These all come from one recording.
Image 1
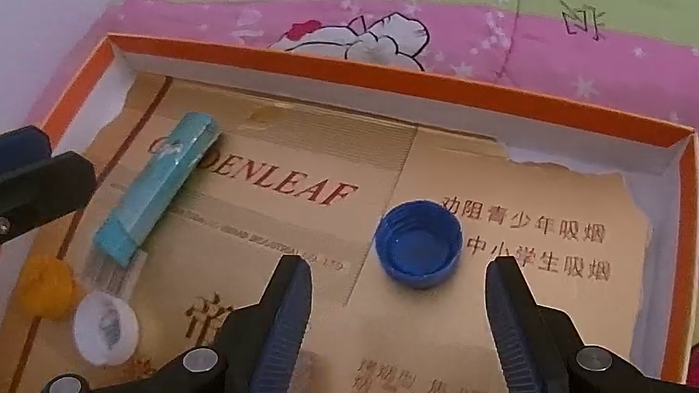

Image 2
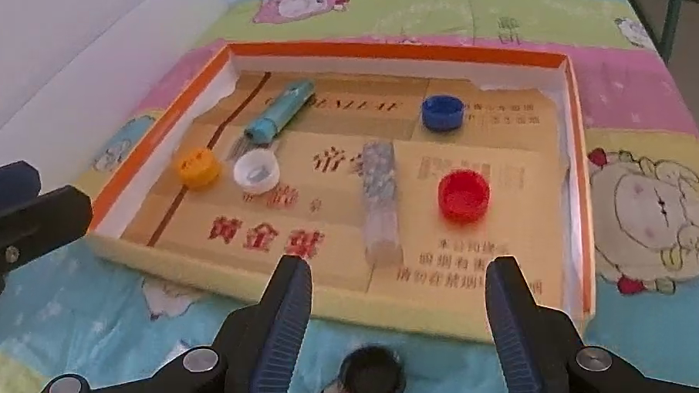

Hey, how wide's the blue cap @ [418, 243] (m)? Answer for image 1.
0.03m
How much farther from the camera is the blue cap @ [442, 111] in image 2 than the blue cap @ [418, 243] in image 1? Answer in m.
0.18m
